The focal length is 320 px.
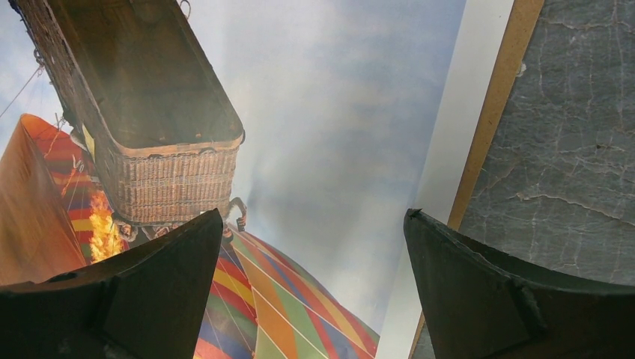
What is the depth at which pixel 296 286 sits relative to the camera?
0.182 m

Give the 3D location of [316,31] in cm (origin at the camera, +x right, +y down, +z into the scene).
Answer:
(0.0, -6.8, 14.8)

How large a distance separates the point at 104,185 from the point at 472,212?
0.202 m

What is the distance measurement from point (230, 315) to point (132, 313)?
0.417 feet

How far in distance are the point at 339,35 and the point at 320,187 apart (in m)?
0.072

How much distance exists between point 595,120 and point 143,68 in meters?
0.213

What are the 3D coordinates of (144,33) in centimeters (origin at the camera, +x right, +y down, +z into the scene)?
(-8.6, -7.4, 16.2)

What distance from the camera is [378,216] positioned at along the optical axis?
163mm

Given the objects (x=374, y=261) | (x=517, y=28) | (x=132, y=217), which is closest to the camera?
(x=517, y=28)

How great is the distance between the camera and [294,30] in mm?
149

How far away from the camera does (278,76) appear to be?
155 mm

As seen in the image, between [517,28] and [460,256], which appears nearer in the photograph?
[460,256]

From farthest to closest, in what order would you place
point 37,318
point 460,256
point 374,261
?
point 374,261 > point 460,256 > point 37,318

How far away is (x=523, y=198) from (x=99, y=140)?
223 mm

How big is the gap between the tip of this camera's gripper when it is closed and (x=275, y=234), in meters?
0.036

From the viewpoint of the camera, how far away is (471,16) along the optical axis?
135 millimetres

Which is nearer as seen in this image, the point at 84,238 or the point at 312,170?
the point at 312,170

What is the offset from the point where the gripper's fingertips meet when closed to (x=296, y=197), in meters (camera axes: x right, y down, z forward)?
(-0.008, -0.008, 0.019)

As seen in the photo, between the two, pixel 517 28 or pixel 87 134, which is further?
pixel 87 134

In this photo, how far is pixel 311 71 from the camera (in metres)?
0.152

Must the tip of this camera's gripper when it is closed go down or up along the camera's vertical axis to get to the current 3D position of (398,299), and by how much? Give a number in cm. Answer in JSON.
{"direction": "down", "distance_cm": 4.7}

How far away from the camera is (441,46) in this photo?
0.460 feet

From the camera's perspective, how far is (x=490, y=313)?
0.077 m

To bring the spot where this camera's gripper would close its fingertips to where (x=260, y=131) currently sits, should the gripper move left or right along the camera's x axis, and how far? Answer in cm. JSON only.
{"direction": "left", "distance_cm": 2.6}

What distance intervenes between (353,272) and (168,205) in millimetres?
110

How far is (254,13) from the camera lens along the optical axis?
15.0 cm

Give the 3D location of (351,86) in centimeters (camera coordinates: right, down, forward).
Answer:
(1.7, -4.4, 15.1)
